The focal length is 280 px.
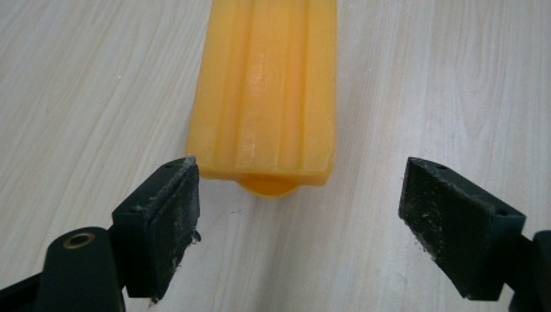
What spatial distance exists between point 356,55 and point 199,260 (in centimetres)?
20.7

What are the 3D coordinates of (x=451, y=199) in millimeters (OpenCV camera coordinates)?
(47, 11, 74)

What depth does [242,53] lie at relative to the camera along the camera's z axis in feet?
0.479

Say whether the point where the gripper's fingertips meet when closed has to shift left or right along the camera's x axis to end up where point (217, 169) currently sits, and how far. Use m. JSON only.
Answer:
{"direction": "left", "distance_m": 0.036}

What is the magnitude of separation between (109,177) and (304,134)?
179 mm

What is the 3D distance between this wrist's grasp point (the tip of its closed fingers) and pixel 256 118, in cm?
3.7

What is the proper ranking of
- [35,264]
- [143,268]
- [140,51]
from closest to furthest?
1. [143,268]
2. [35,264]
3. [140,51]

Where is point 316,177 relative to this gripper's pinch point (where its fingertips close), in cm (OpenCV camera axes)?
(0.9, 0.2, 1.3)

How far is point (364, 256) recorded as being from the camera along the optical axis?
7.55 inches

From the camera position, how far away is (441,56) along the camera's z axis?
0.763 ft

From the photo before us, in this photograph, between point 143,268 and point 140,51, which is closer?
point 143,268

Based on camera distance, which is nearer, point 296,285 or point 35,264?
point 296,285

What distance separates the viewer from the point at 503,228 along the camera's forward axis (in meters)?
0.063

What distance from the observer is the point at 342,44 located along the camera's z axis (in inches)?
9.66

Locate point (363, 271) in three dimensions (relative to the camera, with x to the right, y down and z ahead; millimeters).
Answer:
(59, 77, 189)

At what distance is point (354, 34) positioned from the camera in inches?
9.73

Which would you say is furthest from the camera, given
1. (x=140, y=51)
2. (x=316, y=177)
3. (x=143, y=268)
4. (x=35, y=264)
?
(x=140, y=51)

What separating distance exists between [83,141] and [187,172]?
20.9 cm

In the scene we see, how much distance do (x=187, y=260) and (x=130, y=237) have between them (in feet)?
0.496

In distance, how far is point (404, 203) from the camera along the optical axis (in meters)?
0.095

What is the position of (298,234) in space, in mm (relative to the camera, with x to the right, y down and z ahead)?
(16, 56, 200)

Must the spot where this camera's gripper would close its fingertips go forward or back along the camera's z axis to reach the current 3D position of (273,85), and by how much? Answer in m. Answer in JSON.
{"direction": "forward", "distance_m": 0.024}

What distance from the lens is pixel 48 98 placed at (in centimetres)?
25.7

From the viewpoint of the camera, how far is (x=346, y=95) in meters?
0.230

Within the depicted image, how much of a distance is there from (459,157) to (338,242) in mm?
109

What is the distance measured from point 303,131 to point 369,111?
0.380ft

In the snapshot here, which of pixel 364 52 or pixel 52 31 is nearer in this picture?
pixel 364 52
